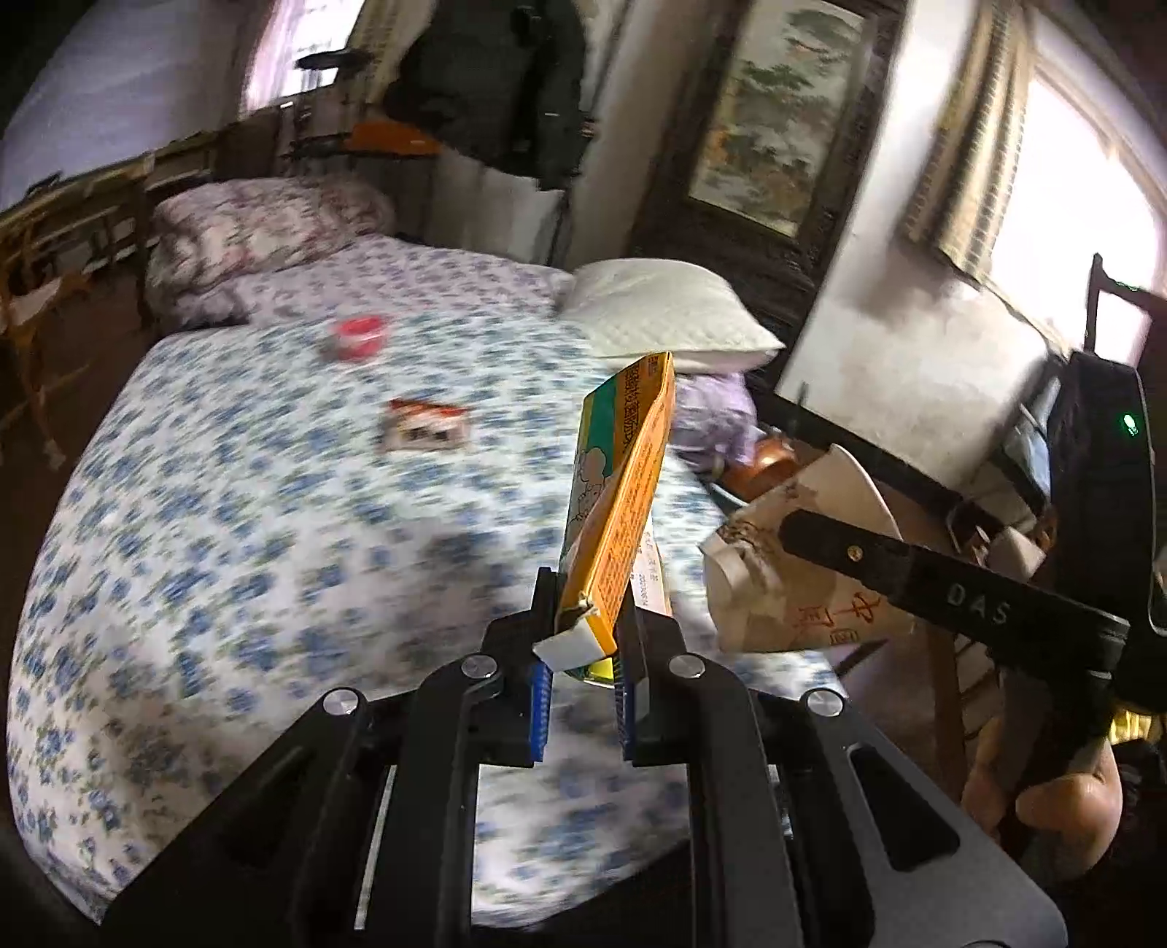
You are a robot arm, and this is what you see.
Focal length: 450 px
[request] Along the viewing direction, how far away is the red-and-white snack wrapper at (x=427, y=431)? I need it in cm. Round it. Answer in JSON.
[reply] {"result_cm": 28}
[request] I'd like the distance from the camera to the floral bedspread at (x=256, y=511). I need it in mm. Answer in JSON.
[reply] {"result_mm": 209}
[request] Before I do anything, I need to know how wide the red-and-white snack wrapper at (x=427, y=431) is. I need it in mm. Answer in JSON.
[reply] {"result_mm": 34}
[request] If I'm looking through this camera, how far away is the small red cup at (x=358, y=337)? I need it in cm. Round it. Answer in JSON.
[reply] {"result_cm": 33}
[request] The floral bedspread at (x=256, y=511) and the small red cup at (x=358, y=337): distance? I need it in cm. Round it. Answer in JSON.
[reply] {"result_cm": 18}
